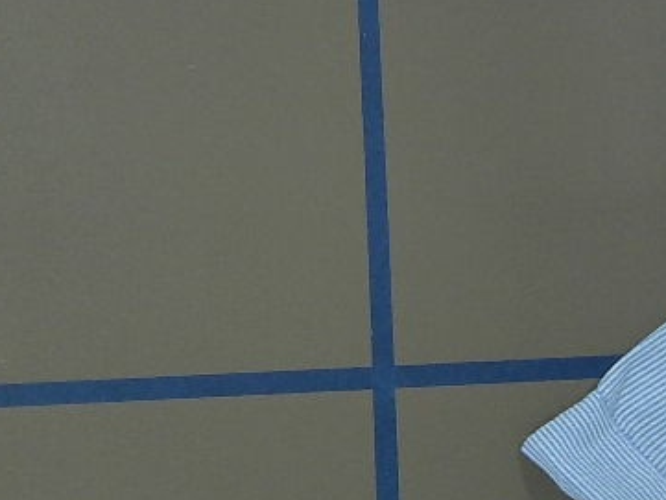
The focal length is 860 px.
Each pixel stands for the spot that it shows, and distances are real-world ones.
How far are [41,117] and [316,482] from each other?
21.2cm

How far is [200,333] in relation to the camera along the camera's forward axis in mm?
392

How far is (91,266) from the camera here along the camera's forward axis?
0.402m

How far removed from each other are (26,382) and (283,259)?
0.123 m

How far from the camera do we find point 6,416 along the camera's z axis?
1.282ft

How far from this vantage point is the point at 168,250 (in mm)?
401

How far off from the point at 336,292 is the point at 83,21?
0.181 m

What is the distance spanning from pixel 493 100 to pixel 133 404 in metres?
0.215

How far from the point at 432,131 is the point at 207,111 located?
0.351ft

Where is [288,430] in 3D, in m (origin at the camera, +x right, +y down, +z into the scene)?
(-0.019, 0.079, 0.381)

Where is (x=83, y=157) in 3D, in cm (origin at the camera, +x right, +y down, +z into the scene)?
(-11.5, -4.3, 41.2)

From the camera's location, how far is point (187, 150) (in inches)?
16.13

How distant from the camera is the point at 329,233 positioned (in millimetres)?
397

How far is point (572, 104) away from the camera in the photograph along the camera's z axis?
0.401 m

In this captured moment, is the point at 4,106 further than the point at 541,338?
Yes

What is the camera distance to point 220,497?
0.377m

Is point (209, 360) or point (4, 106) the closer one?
point (209, 360)

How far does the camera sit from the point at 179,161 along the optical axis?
1.341 feet

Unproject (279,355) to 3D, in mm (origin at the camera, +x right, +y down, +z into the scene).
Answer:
(-23, 47, 388)

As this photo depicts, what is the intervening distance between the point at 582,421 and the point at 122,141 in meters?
0.245

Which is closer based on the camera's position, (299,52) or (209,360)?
(209,360)
